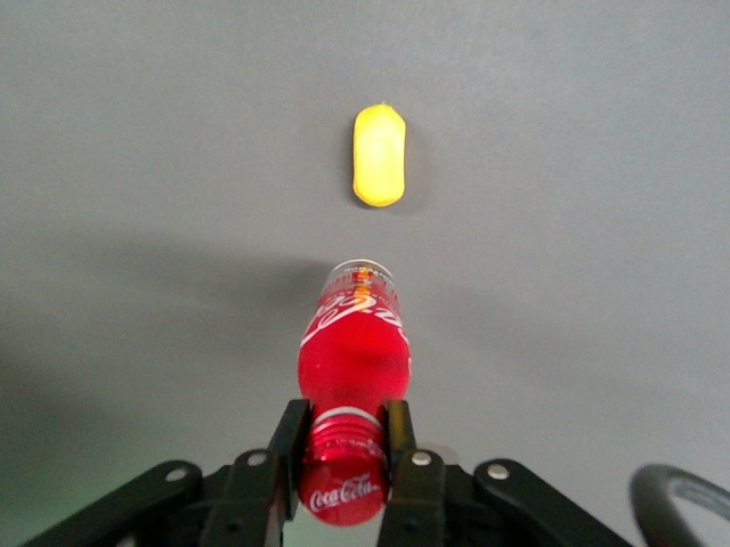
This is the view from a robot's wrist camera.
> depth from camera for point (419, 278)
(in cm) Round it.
43 cm.
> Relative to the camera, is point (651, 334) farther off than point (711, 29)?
Yes.
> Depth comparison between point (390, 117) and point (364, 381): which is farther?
Point (390, 117).
